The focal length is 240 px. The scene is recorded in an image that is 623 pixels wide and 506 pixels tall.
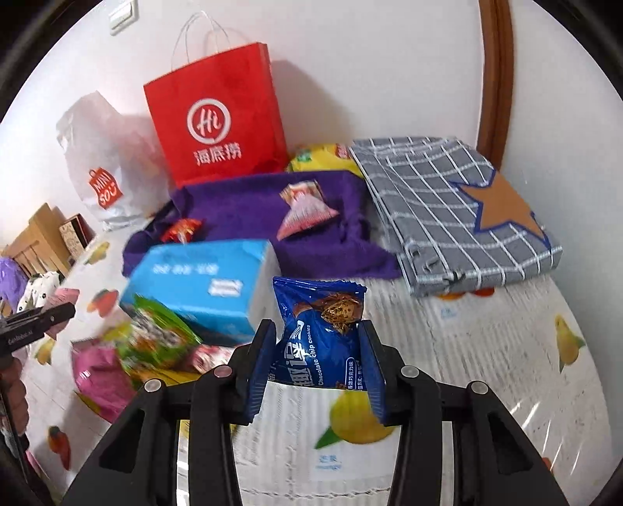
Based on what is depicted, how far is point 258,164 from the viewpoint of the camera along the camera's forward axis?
1.260 feet

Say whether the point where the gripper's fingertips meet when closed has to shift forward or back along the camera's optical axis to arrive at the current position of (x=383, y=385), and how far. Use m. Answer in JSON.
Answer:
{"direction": "back", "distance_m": 0.058}

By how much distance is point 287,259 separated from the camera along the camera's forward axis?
243 mm

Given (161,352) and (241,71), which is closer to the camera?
(161,352)

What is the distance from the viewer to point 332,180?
0.374 meters

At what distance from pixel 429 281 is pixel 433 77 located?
455 mm

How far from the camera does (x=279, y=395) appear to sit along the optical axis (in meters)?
0.170

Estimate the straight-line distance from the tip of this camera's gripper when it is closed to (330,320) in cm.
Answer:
2.2

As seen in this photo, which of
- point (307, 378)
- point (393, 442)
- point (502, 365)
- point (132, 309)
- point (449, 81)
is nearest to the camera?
point (307, 378)

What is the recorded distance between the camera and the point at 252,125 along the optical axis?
1.092 feet

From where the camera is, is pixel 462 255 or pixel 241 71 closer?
pixel 462 255

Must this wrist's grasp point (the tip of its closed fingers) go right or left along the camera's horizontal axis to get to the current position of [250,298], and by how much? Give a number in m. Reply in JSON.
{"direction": "left", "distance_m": 0.049}

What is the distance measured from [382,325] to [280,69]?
1.557 feet

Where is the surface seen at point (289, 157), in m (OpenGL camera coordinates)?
(-0.056, 0.222, -0.460)

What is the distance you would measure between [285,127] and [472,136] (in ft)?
1.440

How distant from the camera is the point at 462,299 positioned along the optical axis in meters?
0.214

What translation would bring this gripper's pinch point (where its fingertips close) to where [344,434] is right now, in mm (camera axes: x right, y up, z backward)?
(19, -85, -11)

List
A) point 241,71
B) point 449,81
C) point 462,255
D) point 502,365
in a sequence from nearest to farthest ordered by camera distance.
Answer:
1. point 502,365
2. point 462,255
3. point 241,71
4. point 449,81

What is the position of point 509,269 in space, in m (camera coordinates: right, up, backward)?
(0.218, -0.005, -0.207)

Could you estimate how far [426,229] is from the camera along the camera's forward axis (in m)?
0.243

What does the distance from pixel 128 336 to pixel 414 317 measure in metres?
0.249

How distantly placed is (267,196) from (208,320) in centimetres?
27.0

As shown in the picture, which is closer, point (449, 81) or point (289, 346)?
point (289, 346)

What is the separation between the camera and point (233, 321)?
0.554ft

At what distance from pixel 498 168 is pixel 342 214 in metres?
0.455

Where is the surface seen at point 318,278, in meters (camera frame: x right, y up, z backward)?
(0.003, -0.015, -0.254)

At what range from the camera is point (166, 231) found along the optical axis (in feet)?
1.100
